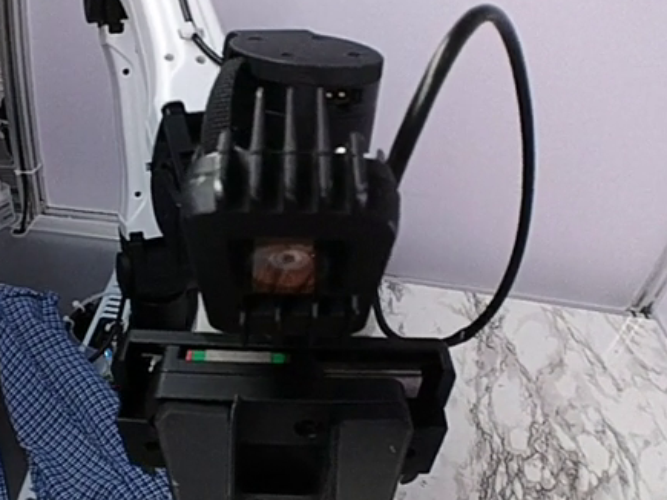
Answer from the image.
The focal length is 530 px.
Is distance camera to pixel <324, 22> smaller than 100 centimeters? Reply YES or NO. YES.
How far back from the lens is pixel <229, 494>? Tell me briefly. 11.2 centimeters.
Which lies at a shorter distance from the camera: pixel <629, 405> or pixel <235, 434>? Tell me briefly. I'd say pixel <235, 434>.
Estimate how far from the lens pixel <325, 256> is. Tell me briefly. Looks like 8.9 centimeters.
Where along the depth axis is pixel <88, 161>, counting from the camera? Tell me briefly. Around 67.7 centimeters.
